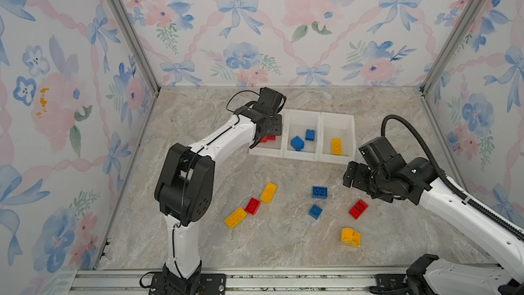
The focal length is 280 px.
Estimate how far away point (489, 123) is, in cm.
90.2
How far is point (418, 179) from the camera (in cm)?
53.7
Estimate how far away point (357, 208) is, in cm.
88.0
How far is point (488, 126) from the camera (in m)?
0.909
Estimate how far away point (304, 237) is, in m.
0.844
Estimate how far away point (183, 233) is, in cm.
55.7
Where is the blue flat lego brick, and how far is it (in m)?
(318, 192), 0.914 m
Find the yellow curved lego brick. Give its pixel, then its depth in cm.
(337, 145), 102.7 cm
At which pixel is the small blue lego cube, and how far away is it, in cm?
(315, 211), 87.3 cm
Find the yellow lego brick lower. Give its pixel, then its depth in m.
(232, 220), 0.856 m
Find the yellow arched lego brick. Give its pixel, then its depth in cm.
(349, 236), 80.7 cm
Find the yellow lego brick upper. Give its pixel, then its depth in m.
(268, 193), 0.911 m
